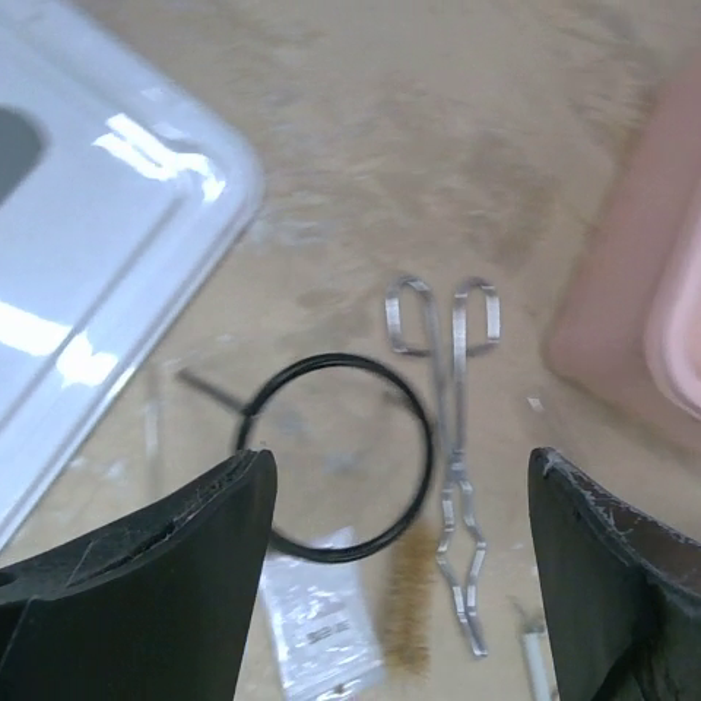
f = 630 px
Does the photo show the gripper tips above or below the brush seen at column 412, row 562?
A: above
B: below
A

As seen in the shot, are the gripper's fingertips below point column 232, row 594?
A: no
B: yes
A

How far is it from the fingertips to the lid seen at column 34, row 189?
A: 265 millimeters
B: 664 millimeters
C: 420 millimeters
A

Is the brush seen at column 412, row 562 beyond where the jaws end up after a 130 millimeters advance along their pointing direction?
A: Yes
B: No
B

